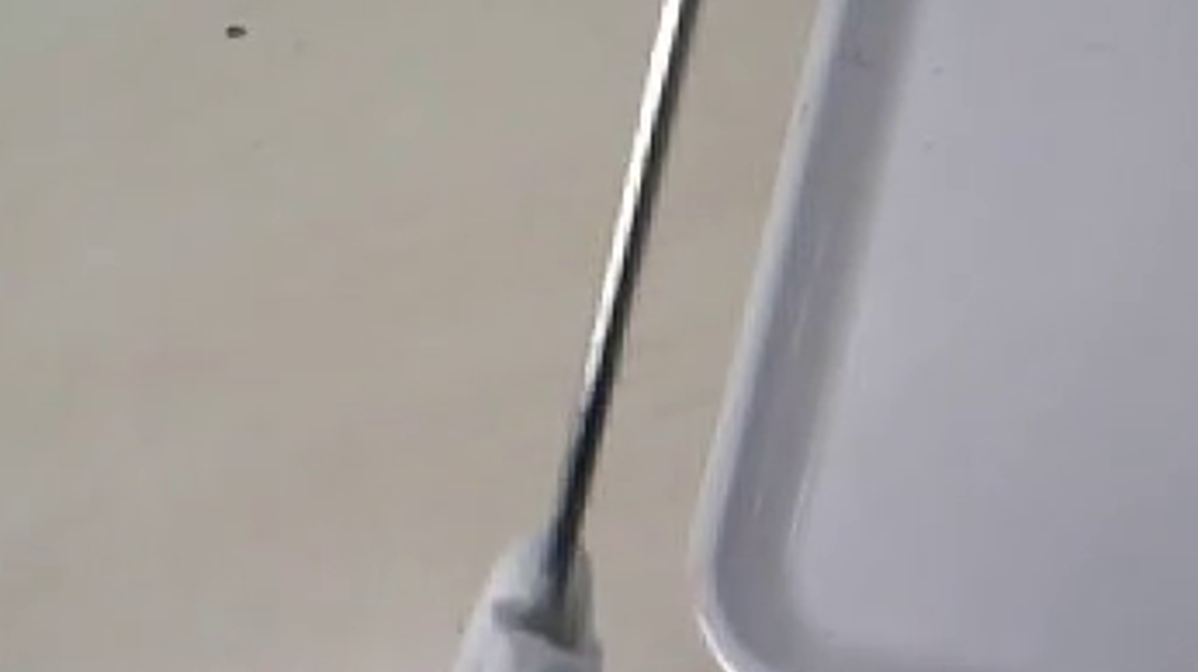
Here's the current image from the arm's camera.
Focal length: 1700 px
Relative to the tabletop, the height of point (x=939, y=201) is 0.0 centimeters.
